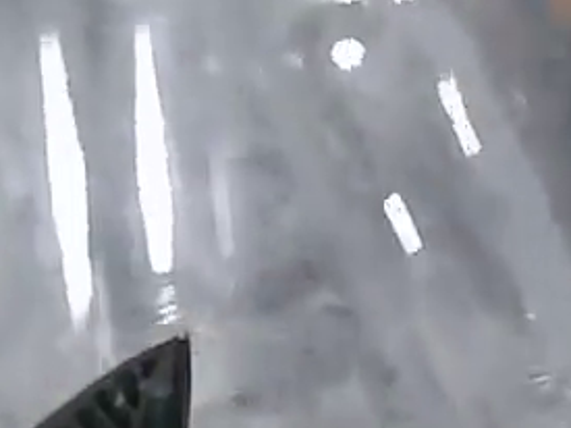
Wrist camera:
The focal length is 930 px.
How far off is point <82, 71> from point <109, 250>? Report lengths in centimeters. Approx. 3.3 cm
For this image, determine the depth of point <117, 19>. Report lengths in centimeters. Approx. 17.2 cm
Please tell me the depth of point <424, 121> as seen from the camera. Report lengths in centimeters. Approx. 17.3 cm
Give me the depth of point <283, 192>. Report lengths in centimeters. Approx. 17.4 cm
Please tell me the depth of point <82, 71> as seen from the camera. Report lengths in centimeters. Approx. 17.4 cm
